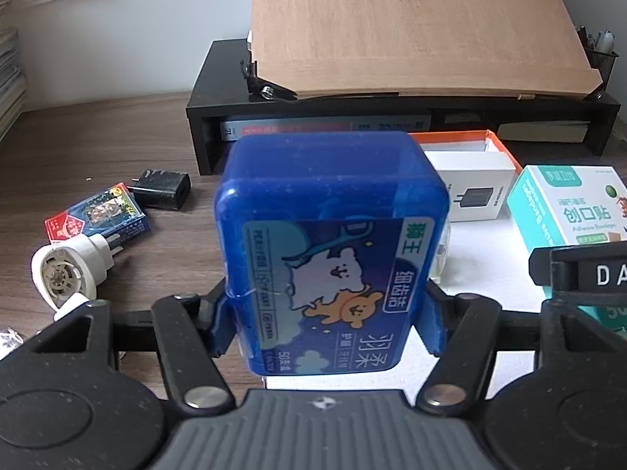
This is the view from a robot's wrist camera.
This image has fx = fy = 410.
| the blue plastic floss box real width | 2.1 in |
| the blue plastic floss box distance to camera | 3.7 in |
